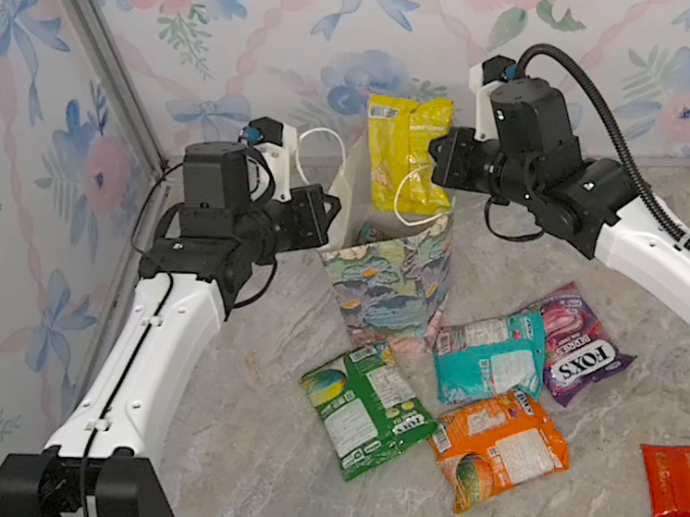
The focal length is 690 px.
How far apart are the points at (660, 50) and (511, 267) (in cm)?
42.3
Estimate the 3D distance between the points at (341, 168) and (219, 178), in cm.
23.3
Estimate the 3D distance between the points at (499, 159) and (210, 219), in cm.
28.7
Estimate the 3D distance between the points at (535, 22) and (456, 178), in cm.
44.2
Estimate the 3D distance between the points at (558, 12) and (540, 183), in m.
0.508
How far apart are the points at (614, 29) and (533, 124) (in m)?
0.535
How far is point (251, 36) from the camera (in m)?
1.077
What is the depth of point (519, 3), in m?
1.041
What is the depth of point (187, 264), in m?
0.587
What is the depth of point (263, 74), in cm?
112.6
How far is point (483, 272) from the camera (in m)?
1.088
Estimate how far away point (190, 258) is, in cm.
59.8
